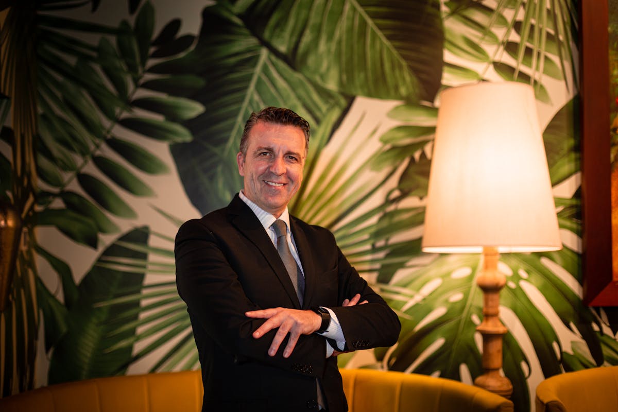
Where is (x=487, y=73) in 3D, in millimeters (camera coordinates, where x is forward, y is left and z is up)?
(2906, -895, 663)

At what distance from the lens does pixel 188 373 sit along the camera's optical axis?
256 centimetres

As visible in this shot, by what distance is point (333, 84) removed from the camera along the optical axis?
2938 mm

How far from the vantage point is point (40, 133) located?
9.57 feet

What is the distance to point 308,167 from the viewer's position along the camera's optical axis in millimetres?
2910

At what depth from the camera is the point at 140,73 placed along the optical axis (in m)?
2.96

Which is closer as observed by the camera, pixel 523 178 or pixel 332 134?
pixel 523 178

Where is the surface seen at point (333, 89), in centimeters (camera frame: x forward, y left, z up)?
(294, -12, 59)

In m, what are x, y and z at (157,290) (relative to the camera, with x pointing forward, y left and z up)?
(2.88, 0.75, -0.42)

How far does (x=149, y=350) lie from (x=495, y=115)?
1955mm

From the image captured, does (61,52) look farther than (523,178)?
Yes

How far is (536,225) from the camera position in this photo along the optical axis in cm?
224

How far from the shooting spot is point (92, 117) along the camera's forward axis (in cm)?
294

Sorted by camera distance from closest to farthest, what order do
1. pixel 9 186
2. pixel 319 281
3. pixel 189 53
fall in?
pixel 319 281
pixel 9 186
pixel 189 53

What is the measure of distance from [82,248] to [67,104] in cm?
73

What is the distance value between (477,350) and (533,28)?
1.62 metres

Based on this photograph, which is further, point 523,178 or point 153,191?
point 153,191

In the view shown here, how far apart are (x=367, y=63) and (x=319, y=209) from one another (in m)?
0.78

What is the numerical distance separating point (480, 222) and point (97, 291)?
1.85m

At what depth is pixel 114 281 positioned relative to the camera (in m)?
2.88

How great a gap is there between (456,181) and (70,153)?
74.2 inches

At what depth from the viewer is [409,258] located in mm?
2859

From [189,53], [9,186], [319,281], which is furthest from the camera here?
[189,53]
